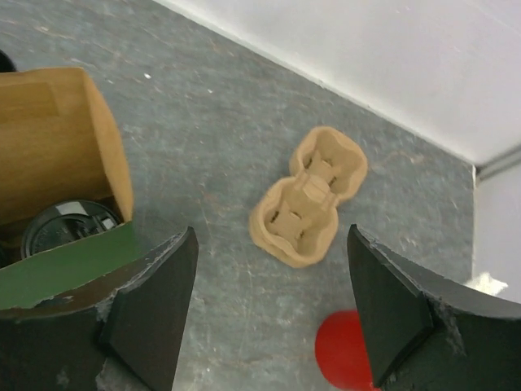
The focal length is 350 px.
Moving straight along its axis, the tool tip reaches the level of the red cup at (341, 348) after 4.3 centimeters.
Compared with the jaws, the red cup at (341, 348) is off to the right.
